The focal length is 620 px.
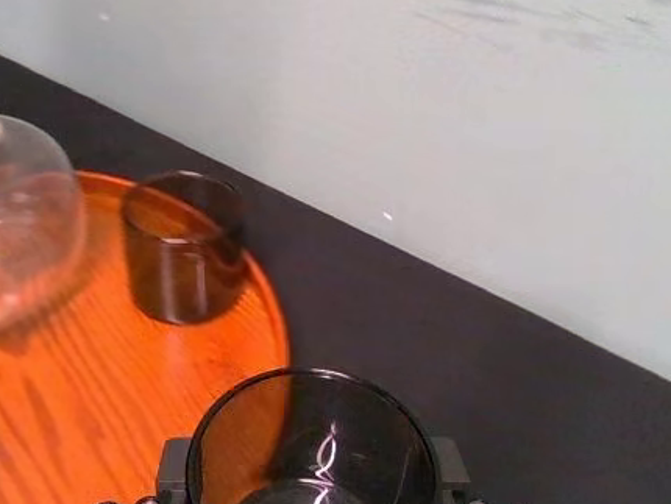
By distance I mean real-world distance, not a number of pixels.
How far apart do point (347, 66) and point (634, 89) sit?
167 millimetres

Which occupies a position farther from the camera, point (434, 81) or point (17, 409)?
point (434, 81)

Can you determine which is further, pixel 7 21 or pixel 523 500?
pixel 7 21

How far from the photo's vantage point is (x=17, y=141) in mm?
315

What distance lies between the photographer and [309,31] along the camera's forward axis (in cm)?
40.3

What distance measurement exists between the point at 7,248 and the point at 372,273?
21.3 cm

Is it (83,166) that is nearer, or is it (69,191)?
(69,191)

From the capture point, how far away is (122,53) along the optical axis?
52.3 centimetres

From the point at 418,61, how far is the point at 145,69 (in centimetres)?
25.7

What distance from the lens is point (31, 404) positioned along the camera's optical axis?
27.8 centimetres

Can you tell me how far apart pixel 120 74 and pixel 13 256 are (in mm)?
297

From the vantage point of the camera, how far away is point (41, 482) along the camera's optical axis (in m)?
0.247

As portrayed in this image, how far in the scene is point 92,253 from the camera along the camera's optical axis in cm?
37.4

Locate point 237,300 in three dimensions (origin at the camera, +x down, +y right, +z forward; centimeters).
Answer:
(2.8, -5.6, 34.8)

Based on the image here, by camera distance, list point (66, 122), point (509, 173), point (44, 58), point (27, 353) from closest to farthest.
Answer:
point (27, 353), point (509, 173), point (66, 122), point (44, 58)

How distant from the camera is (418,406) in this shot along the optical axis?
1.022 feet

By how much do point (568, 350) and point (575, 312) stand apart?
0.098ft

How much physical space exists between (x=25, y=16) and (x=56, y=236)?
0.384m

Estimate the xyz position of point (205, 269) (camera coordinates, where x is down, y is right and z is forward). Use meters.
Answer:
(0.009, -0.068, 0.316)

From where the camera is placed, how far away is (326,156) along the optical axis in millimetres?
439

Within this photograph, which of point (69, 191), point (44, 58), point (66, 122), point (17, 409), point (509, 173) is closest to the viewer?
point (17, 409)

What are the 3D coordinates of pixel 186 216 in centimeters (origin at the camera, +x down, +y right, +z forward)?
(-2.1, -8.6, 35.1)

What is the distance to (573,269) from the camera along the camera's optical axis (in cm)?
36.8
